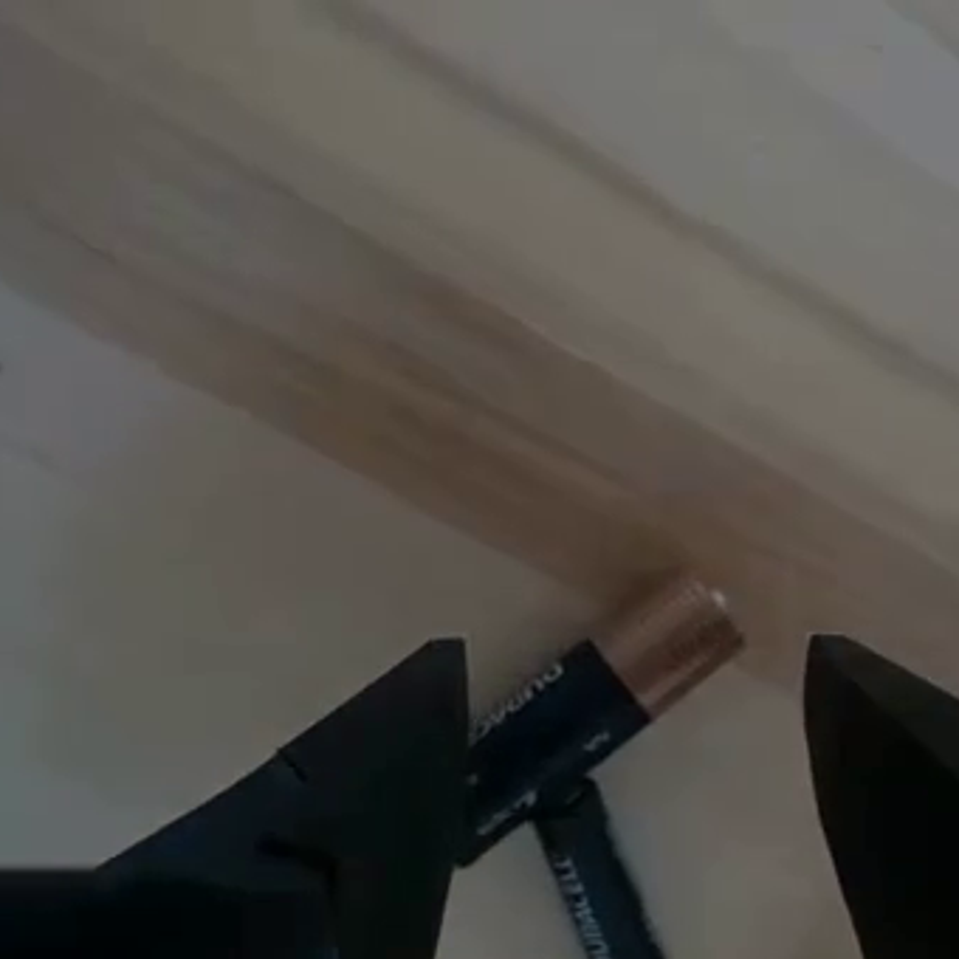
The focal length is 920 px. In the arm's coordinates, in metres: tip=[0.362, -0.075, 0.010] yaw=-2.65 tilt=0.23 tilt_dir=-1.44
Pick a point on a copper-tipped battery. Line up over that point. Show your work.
Copper-tipped battery: pixel (624, 675)
Where the gripper would land: (604, 645)
Gap right in the image ≈ 0.003 m
Gap up in the image ≈ -0.004 m
Image right, in the arm's axes = (cos(yaw), sin(yaw)) = (cos(-2.65), sin(-2.65)) = (-0.882, -0.472)
Image up, in the arm's axes = (-sin(yaw), cos(yaw)) = (0.472, -0.882)
Move = gap right × image right + gap up × image up = 0.003 × (-0.882, -0.472) + (-0.004) × (0.472, -0.882) = (-0.005, 0.002) m
New position = tip + move = (0.362, -0.075) + (-0.005, 0.002) = (0.357, -0.073) m
Distance to move = √((-0.005)² + 0.002²) = 0.005 m
Already lined up (within 0.02 m)? 0.005 < 0.02, so yes
